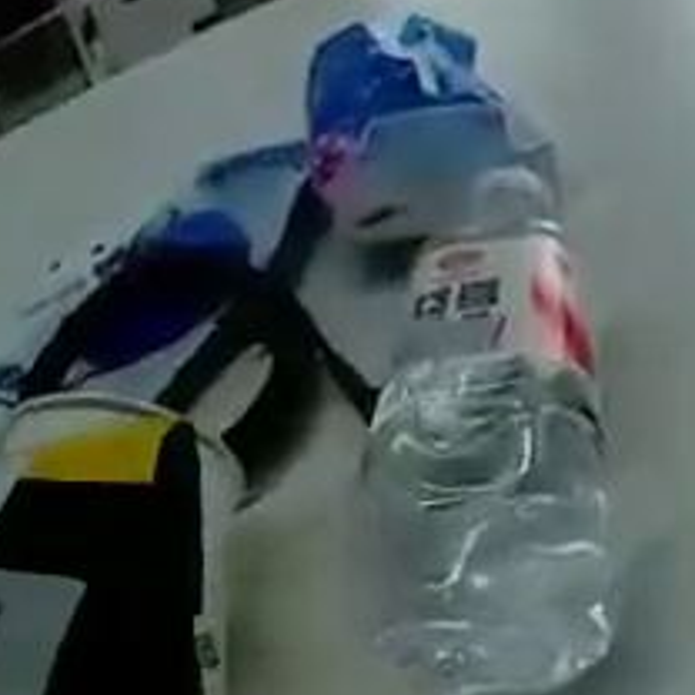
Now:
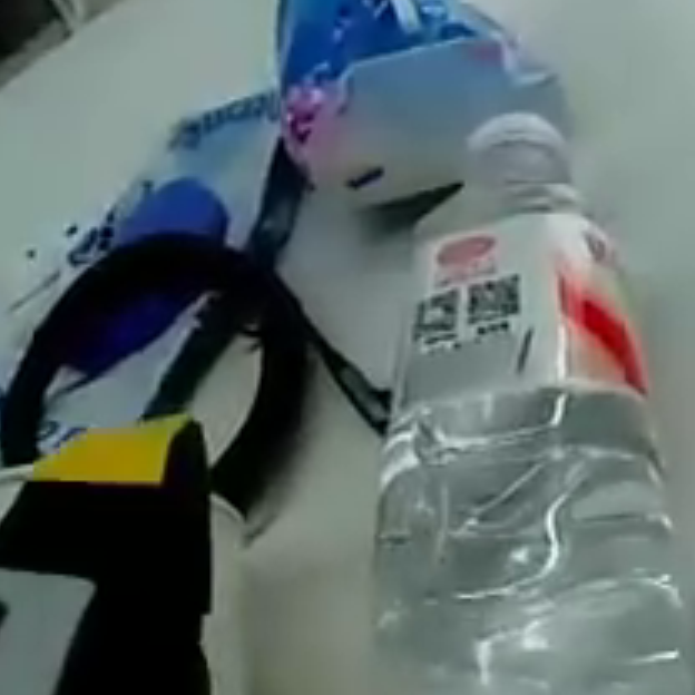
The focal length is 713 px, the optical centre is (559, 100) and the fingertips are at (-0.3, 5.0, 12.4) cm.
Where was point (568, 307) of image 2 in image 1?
[537, 304]
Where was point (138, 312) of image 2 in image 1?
[162, 315]
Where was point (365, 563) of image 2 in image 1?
[347, 524]
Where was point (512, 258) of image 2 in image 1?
[496, 267]
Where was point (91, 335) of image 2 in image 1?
[115, 332]
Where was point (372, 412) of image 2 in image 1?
[365, 403]
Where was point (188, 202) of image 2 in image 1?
[213, 229]
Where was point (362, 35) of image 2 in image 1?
[388, 94]
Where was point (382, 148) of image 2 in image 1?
[396, 191]
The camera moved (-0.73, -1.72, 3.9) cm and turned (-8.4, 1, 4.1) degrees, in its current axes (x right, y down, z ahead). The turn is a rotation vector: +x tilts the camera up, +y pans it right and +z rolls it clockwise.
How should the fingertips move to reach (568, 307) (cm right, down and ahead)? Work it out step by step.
In image 1: (537, 304)
Lens distortion: small
With the camera's turn undone = (537, 304) rotated by (8.4, -1, -4.1) degrees = (536, 196)
Disparity in y = 196 - 307 = -111 px
Pixels from centre = 196 - 100 = 96 px
Depth = (focal length * move down - pixels from centre * move ahead) / disparity = (713 * (-1.72) - 96 * 3.9) / (-111) = (-1226.36 - 374.4) / (-111) = -1600.76 / (-111) = 14.4 cm
Right of the camera = (x - centre x) * depth / focal length = (568 - 559) * 14.4 / 713 = 0.2 cm
Down from the camera = (y - centre y) * depth / focal length = (307 - 100) * 14.4 / 713 = 4.2 cm
From the fingertips = (right, down, depth) - fingertips = (0.2, 4.2, 14.4) - (-0.3, 5.0, 12.4) = (0.5, -0.8, 2.0) cm
Between the fingers? no
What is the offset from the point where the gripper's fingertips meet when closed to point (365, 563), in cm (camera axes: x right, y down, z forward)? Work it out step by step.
In image 1: (347, 524)
Lens distortion: noticeable, but triangulation still works here
With the camera's turn undone = (347, 524) rotated by (8.4, -1, -4.1) degrees = (375, 408)
Disparity in y = 408 - 563 = -155 px
Pixels from centre = 408 - 100 = 308 px
Depth = (focal length * move down - pixels from centre * move ahead) / disparity = (713 * (-1.72) - 308 * 3.9) / (-155) = (-1226.36 - 1201.2) / (-155) = -2427.56 / (-155) = 15.7 cm
Right of the camera ~ -5.2 cm
Down from the camera ~ 12.4 cm
From the fingertips = (right, down, depth) - fingertips = (-5.2, 12.4, 15.7) - (-0.3, 5.0, 12.4) = (-4.9, 7.4, 3.3) cm
Between the fingers? no
